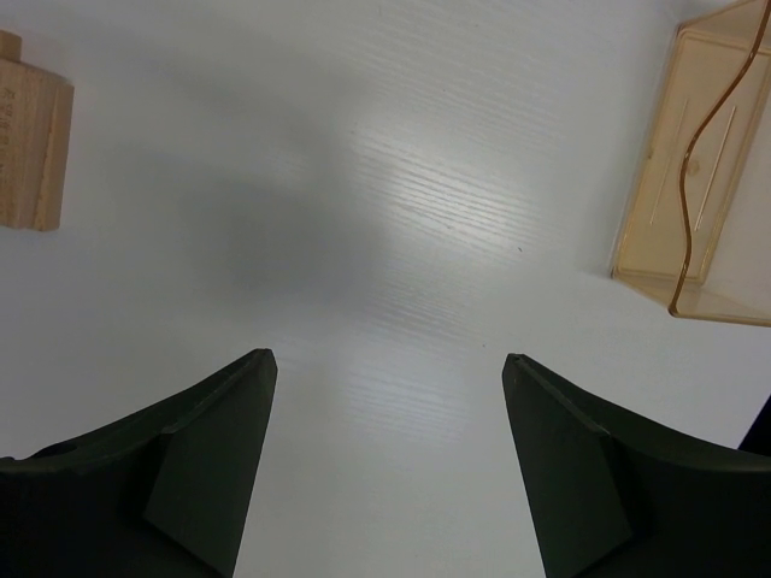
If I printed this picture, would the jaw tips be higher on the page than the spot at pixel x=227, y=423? yes
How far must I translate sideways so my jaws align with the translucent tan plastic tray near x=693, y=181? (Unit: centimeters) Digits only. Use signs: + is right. +19
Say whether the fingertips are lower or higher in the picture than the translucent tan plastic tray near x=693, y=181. lower
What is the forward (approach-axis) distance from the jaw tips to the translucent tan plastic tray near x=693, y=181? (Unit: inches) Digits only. 6
